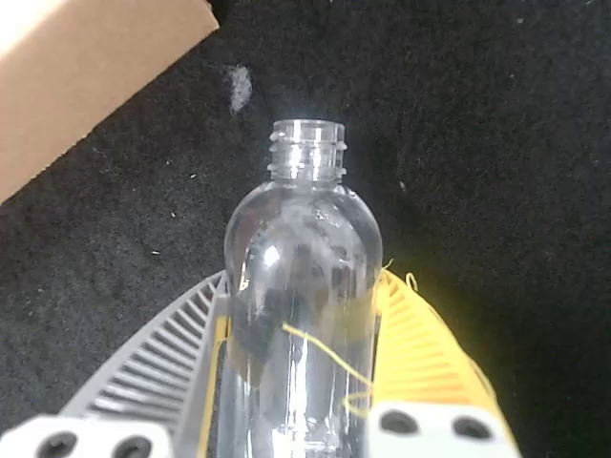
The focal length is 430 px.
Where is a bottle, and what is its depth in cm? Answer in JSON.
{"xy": [304, 242], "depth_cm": 10.1}
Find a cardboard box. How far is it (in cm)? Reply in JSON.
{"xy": [77, 56], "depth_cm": 10.6}
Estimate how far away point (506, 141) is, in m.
0.130
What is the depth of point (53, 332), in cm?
15.4
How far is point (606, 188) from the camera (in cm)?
12.8
